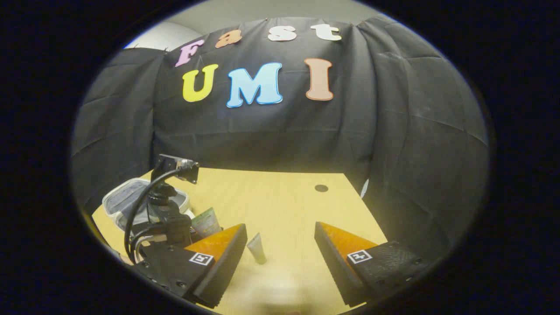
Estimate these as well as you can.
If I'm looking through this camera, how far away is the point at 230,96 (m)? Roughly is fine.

0.71

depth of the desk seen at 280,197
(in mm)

473

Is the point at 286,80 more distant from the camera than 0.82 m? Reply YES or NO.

NO.

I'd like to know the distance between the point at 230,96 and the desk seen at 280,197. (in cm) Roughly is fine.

69

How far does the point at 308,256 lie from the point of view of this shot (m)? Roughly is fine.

0.24

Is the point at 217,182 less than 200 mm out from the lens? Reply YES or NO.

NO.

